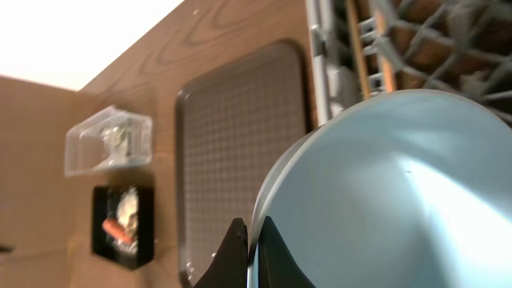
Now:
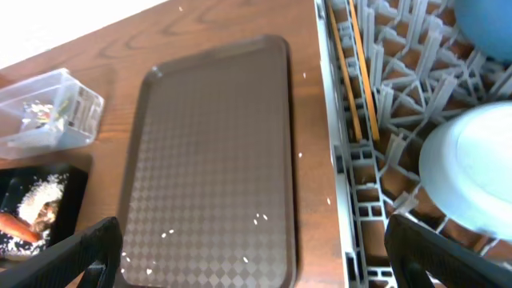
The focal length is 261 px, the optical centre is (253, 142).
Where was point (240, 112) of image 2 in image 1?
[262, 138]
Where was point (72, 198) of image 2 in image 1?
[145, 211]
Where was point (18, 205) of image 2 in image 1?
[116, 212]
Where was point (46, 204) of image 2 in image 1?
[131, 216]
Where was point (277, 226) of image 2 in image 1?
hidden
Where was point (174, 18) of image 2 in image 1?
[191, 24]
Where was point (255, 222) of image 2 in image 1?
hidden
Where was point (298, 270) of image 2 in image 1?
out of view
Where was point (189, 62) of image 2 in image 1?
[211, 79]
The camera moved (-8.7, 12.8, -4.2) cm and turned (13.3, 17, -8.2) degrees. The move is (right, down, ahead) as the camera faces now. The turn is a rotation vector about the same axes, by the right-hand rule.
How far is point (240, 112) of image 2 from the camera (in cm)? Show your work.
Same point in image 1: (262, 138)
Lens distortion: small
Corrected for the turn = (262, 138) rotated by (-13.3, -17, 8.2) degrees = (178, 196)
Shift in y = 196 - 112 = 84 px
Pixels from centre = 196 - 142 = 54 px
Depth = (focal length × move down - pixels from centre × move ahead) / shift = (261 × 12.8 - 54 × (-4.2)) / 84 = (3340.8 - (-226.8)) / 84 = 3567.6 / 84 = 42.5 cm
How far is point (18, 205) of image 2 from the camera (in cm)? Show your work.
Same point in image 1: (116, 212)
Lens distortion: small
Corrected for the turn = (116, 212) rotated by (-13.3, -17, 8.2) degrees = (-48, 277)
Shift in y = 277 - 205 = 72 px
Pixels from centre = 277 - 142 = 135 px
Depth = (focal length × move down - pixels from centre × move ahead) / shift = (261 × 12.8 - 135 × (-4.2)) / 72 = (3340.8 - (-567)) / 72 = 3907.8 / 72 = 54.3 cm
